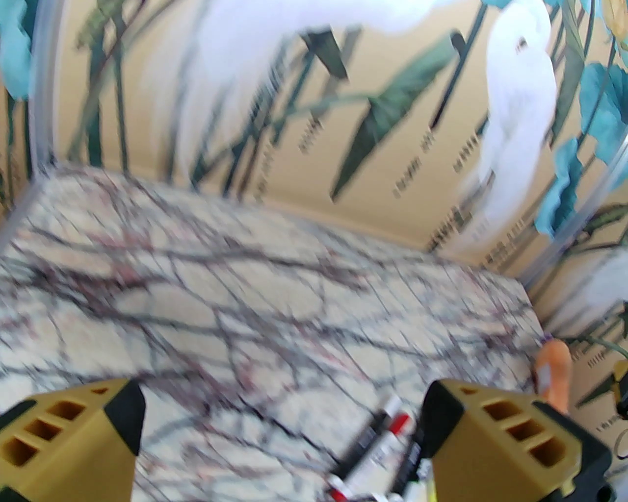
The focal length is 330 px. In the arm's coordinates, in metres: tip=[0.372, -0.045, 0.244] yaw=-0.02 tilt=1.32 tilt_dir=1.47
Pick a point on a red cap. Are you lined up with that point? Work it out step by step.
Red cap: at (402, 419)
Where the gripper would land if it went straight down: (193, 467)
Offset right in the image ≈ 0.247 m
Offset up in the image ≈ 0.063 m
Image right, in the arm's axes = (cos(yaw), sin(yaw)) = (cos(-0.02), sin(-0.02)) = (1.000, -0.020)
Image up, in the arm's axes = (-sin(yaw), cos(yaw)) = (0.020, 1.000)
Move = offset right * image right + offset up * image up = 0.247 * (1.000, -0.020) + 0.063 * (0.020, 1.000) = (0.248, 0.058) m
Target = tip + move = (0.372, -0.045) + (0.248, 0.058) = (0.620, 0.013) m
Distance to move = sqrt(0.248^2 + 0.058^2) = 0.255 m
Lined up (within 0.02 m)? 0.255 >= 0.02, so no
